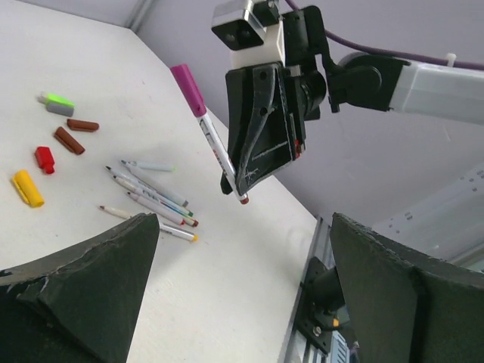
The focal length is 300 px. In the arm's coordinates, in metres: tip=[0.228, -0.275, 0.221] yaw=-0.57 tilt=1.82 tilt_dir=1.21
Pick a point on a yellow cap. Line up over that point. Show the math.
Yellow cap: at (24, 184)
Spot straight below the gripper: below the picture
Offset right in the picture: about -0.135 m
Offset up in the picture: about 0.129 m
Picture right, in the arm's axes = (cos(yaw), sin(yaw)) = (cos(-0.57), sin(-0.57)) = (0.842, -0.540)
Picture up, in the arm's axes = (-sin(yaw), cos(yaw)) = (0.540, 0.842)
Move = offset right * picture right + offset up * picture up = -0.135 * (0.842, -0.540) + 0.129 * (0.540, 0.842) = (-0.044, 0.182) m
New position = tip + move = (0.228, -0.275) + (-0.044, 0.182) = (0.184, -0.093) m
Distance to move = sqrt((-0.044)^2 + 0.182^2) = 0.187 m
Lined up to begin with (within 0.02 m)? 0.187 >= 0.02, so no
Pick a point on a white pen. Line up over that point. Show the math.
White pen: at (134, 170)
Spot straight below the gripper: below the picture
Offset right in the picture: about -0.054 m
Offset up in the picture: about 0.246 m
Picture right, in the arm's axes = (cos(yaw), sin(yaw)) = (cos(-0.57), sin(-0.57)) = (0.842, -0.540)
Picture up, in the arm's axes = (-sin(yaw), cos(yaw)) = (0.540, 0.842)
Move = offset right * picture right + offset up * picture up = -0.054 * (0.842, -0.540) + 0.246 * (0.540, 0.842) = (0.087, 0.236) m
New position = tip + move = (0.228, -0.275) + (0.087, 0.236) = (0.315, -0.039) m
Distance to move = sqrt(0.087^2 + 0.236^2) = 0.252 m
Lined up to begin with (within 0.02 m)? 0.252 >= 0.02, so no
